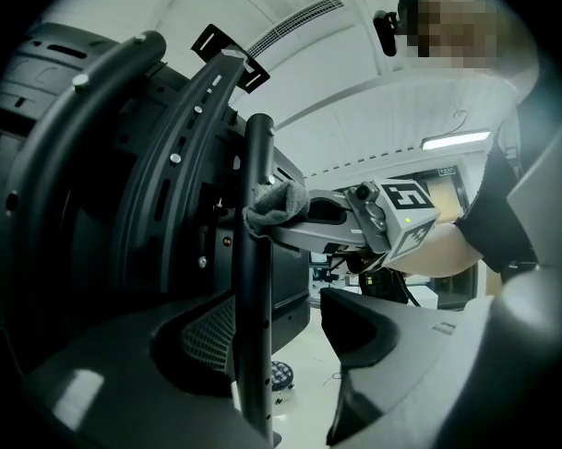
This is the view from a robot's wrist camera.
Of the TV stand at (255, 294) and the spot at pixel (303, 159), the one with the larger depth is the spot at pixel (303, 159).
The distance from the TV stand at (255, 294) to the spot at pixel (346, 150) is 275.8 cm.
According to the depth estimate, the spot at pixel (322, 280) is 317.7 cm from the camera.
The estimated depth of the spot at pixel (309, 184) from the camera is 329.8 cm.
